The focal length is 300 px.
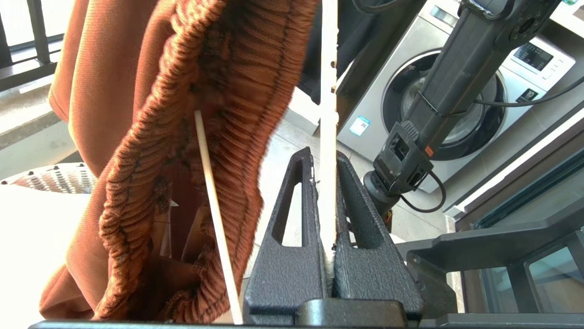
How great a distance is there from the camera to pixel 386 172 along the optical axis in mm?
587

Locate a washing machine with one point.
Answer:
[406,95]

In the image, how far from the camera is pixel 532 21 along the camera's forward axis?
0.336 metres

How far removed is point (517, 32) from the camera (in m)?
0.338

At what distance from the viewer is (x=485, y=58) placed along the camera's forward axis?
0.363 metres

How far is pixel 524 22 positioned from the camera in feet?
1.090

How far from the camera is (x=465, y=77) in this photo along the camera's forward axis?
0.386 m
